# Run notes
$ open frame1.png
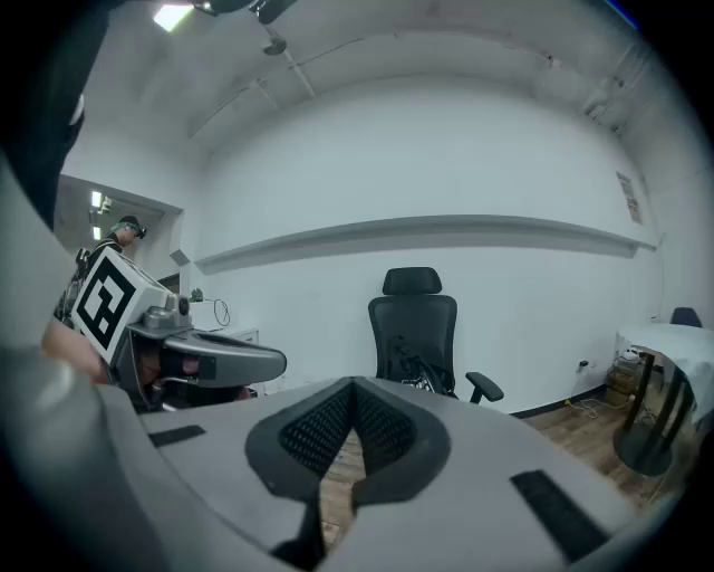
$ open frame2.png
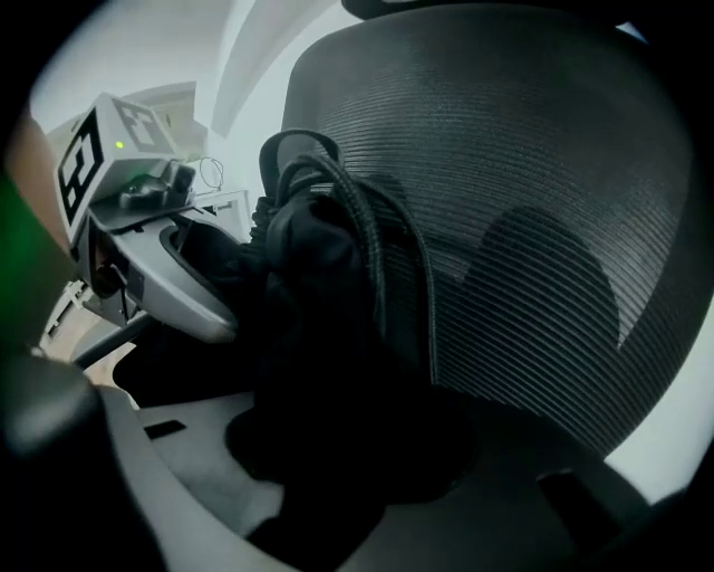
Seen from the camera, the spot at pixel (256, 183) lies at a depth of 755 mm.
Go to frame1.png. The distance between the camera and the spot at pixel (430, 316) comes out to 914 mm.
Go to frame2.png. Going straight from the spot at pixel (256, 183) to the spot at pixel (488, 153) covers 1050 mm.
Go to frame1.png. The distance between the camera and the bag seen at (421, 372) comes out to 744 mm.
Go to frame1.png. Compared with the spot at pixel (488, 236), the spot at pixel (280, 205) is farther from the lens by 188 mm.
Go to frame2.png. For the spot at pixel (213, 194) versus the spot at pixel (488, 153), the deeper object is the spot at pixel (213, 194).
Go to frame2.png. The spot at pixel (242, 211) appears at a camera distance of 928 mm.
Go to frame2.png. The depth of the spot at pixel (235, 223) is 924 mm.
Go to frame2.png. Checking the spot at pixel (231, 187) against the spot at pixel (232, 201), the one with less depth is the spot at pixel (232, 201).
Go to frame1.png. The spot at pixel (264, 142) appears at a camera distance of 1188 mm.
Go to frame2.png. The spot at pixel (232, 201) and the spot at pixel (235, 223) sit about 146 mm from each other.
